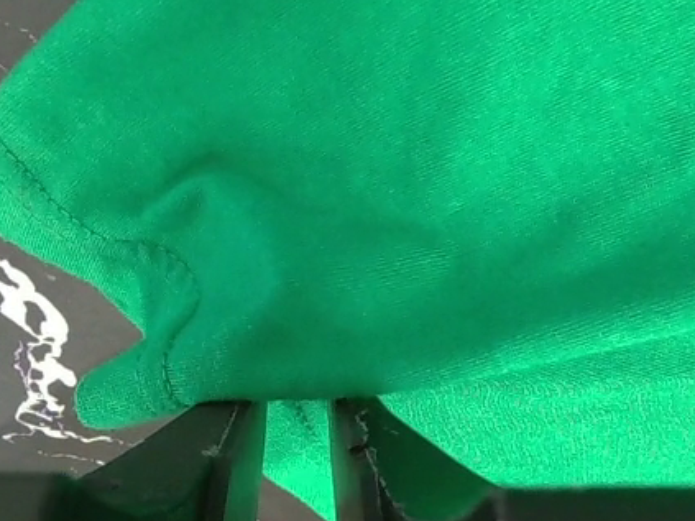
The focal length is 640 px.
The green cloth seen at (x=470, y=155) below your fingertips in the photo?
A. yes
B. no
B
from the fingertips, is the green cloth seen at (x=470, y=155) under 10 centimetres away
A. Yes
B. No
A
